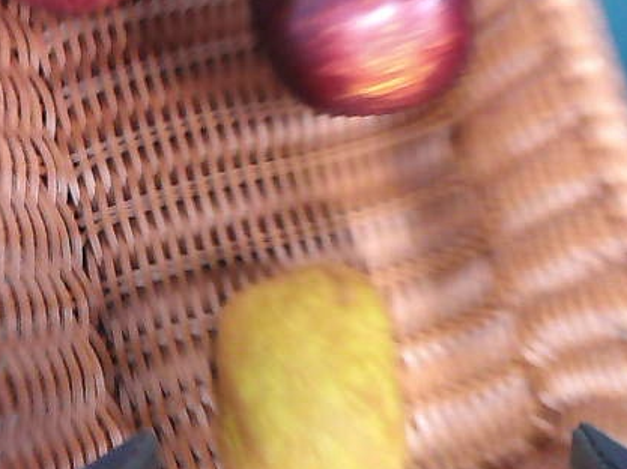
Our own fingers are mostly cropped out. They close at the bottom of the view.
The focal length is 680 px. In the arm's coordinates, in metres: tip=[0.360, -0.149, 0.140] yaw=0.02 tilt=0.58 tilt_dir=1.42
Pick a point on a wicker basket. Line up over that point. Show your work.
Wicker basket: at (90, 176)
Where the gripper would land: (348, 443)
Error right in the picture ≈ -0.081 m
Error up in the picture ≈ 0.086 m
Picture right, in the arm's axes = (cos(yaw), sin(yaw)) = (cos(0.02), sin(0.02)) = (1.000, 0.020)
Picture up, in the arm's axes = (-sin(yaw), cos(yaw)) = (-0.020, 1.000)
Move = error right × picture right + error up × picture up = -0.081 × (1.000, 0.020) + 0.086 × (-0.020, 1.000) = (-0.083, 0.084) m
Goal = tip + move = (0.360, -0.149) + (-0.083, 0.084) = (0.277, -0.065) m
Length of the move = √((-0.083)² + 0.084²) = 0.118 m
Lined up already (within 0.02 m)? 0.118 ≥ 0.02, so no
